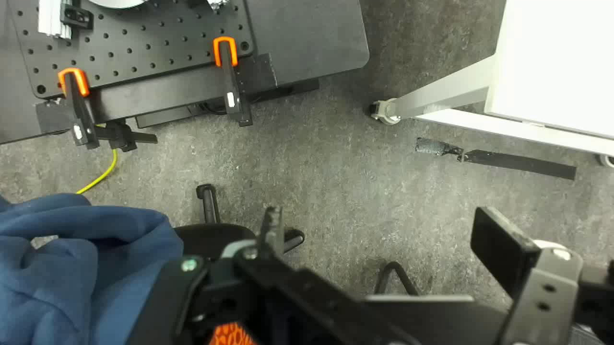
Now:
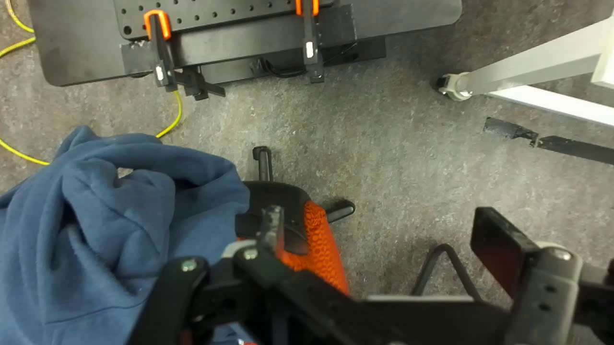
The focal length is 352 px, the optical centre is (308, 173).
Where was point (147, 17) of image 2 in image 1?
[62, 76]
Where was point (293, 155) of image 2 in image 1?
[238, 190]
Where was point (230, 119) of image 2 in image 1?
[170, 159]
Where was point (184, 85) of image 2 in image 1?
[108, 139]
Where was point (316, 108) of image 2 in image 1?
[258, 141]
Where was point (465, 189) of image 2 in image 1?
[405, 207]
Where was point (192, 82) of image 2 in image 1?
[117, 135]
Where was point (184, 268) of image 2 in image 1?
on the gripper
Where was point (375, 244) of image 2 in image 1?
[328, 270]
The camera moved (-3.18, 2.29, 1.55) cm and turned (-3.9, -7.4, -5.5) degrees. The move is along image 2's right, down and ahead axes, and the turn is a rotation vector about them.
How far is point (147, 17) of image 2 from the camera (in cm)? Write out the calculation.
Same point in image 1: (62, 76)
Lens distortion: small
Corrected for the turn = (62, 76) rotated by (3.9, 7.4, 5.5) degrees = (130, 38)
Disparity in y = 38 - 17 = 21 px
Pixels from centre = 38 - 173 = -135 px
Depth = (focal length * move down - pixels from centre * move ahead) / disparity = (352 * 2.29 - (-135) * 1.55) / 21 = (806.08 - (-209.25)) / 21 = 1015.33 / 21 = 48.3 cm
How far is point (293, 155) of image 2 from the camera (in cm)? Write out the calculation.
Same point in image 1: (238, 190)
Lens distortion: small
Corrected for the turn = (238, 190) rotated by (3.9, 7.4, 5.5) degrees = (284, 161)
Disparity in x = 284 - 293 = -9 px, too small to triangulate
Depth: about 125.3 cm
